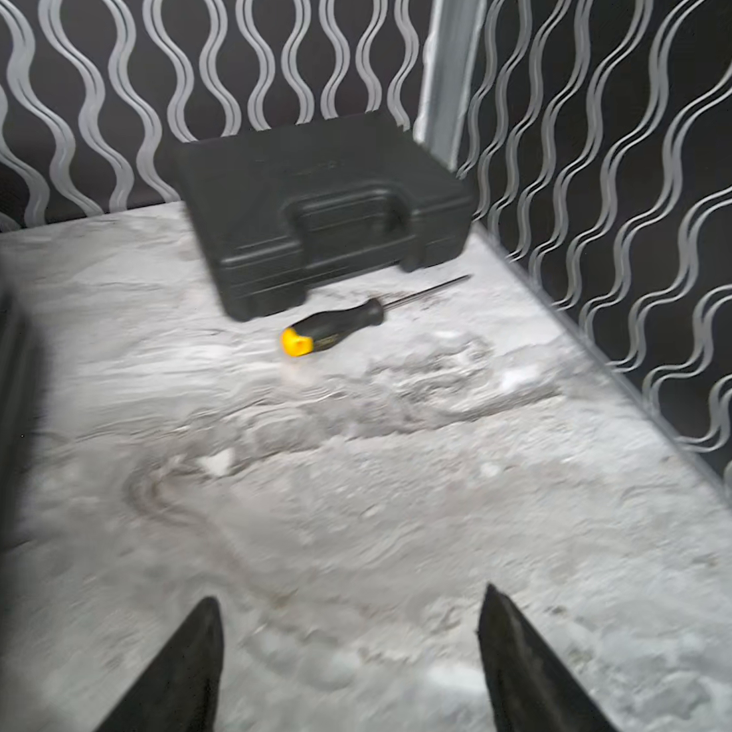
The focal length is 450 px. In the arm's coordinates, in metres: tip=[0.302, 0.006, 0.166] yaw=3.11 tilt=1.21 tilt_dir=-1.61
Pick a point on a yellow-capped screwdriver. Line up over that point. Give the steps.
Yellow-capped screwdriver: at (334, 322)
Spot straight below the gripper: (354, 730)
Gap right in the picture: about -0.021 m
Gap up in the picture: about 0.232 m
Picture right, in the arm's axes = (cos(yaw), sin(yaw)) = (cos(3.11), sin(3.11)) = (-1.000, 0.032)
Picture up, in the arm's axes = (-sin(yaw), cos(yaw)) = (-0.032, -1.000)
Move = gap right * picture right + gap up * picture up = -0.021 * (-1.000, 0.032) + 0.232 * (-0.032, -1.000) = (0.014, -0.233) m
Target = tip + move = (0.302, 0.006) + (0.014, -0.233) = (0.316, -0.227) m
Length of the move = sqrt(0.014^2 + (-0.233)^2) = 0.233 m
Lined up before moving (within 0.02 m)? 0.233 >= 0.02, so no
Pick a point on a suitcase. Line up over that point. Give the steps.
Suitcase: at (334, 197)
Spot straight below the gripper: (354, 730)
Gap right in the picture: about -0.027 m
Gap up in the picture: about 0.335 m
Picture right, in the arm's axes = (cos(yaw), sin(yaw)) = (cos(3.11), sin(3.11)) = (-1.000, 0.032)
Picture up, in the arm's axes = (-sin(yaw), cos(yaw)) = (-0.032, -1.000)
Move = gap right * picture right + gap up * picture up = -0.027 * (-1.000, 0.032) + 0.335 * (-0.032, -1.000) = (0.016, -0.336) m
Target = tip + move = (0.302, 0.006) + (0.016, -0.336) = (0.318, -0.330) m
Length of the move = sqrt(0.016^2 + (-0.336)^2) = 0.336 m
Lined up before moving (within 0.02 m)? 0.336 >= 0.02, so no
